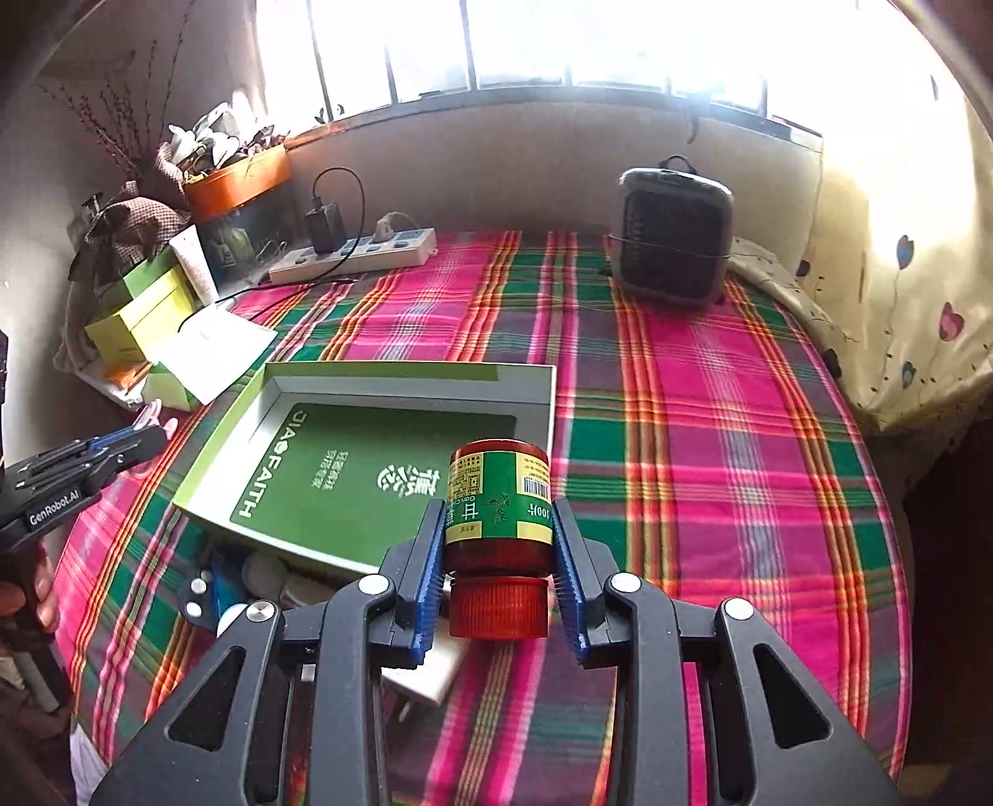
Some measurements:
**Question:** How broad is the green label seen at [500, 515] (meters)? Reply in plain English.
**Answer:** Roughly 0.028 meters.

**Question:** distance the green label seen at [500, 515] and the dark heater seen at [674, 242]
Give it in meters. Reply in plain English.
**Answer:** That's roughly 0.319 meters.

